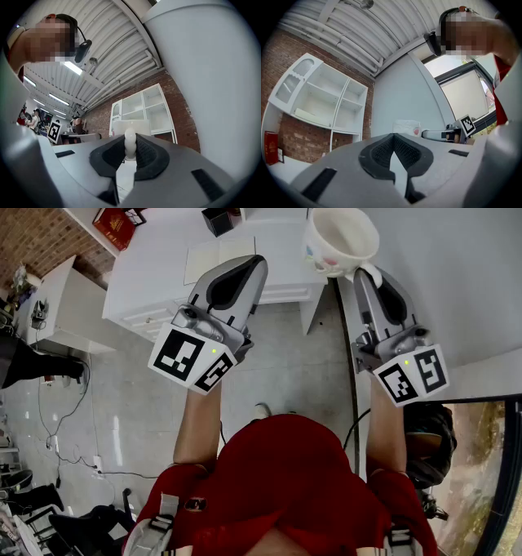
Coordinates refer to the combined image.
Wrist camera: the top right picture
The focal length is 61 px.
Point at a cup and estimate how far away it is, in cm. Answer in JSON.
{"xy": [406, 127], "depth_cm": 17.0}
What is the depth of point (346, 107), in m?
0.735
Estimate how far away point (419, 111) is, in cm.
63.6
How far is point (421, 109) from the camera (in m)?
0.625
